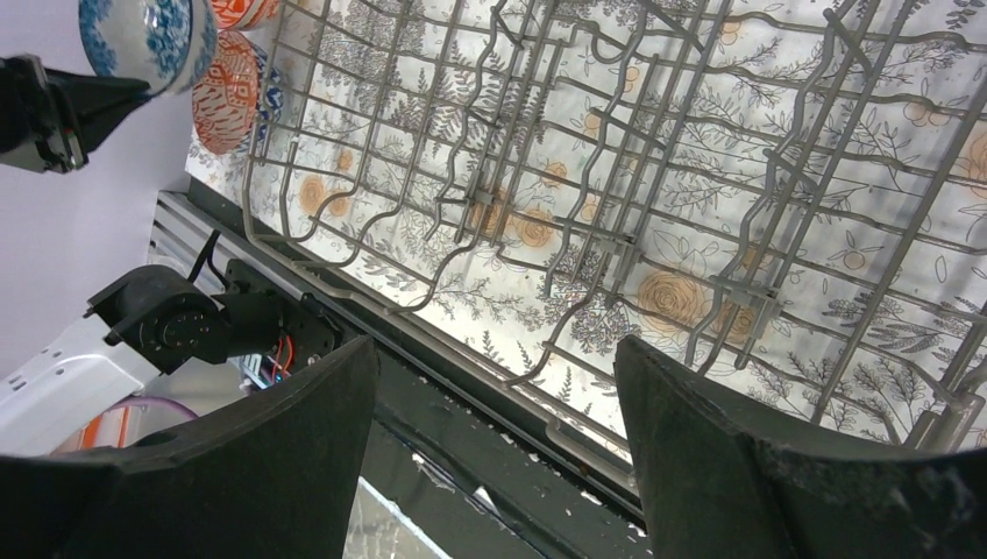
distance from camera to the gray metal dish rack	12.3 inches.
